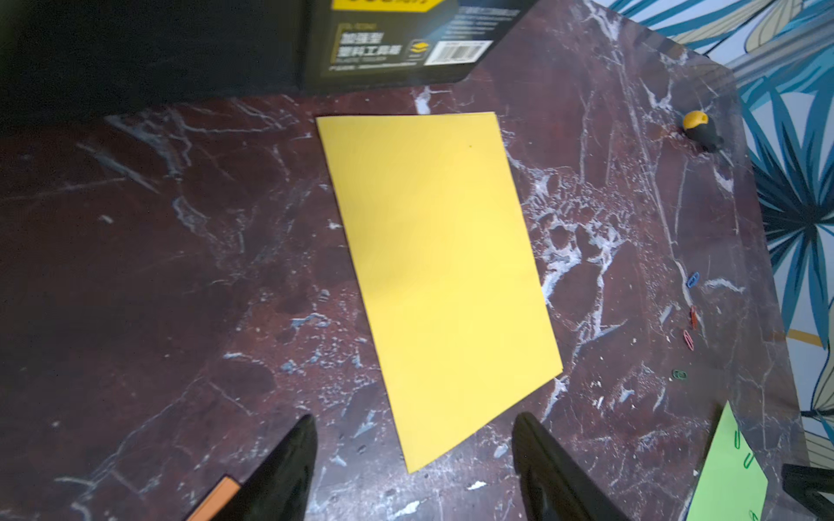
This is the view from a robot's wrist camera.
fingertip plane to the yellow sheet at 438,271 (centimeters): 12
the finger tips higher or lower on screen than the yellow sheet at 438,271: lower
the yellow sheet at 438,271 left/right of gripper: right
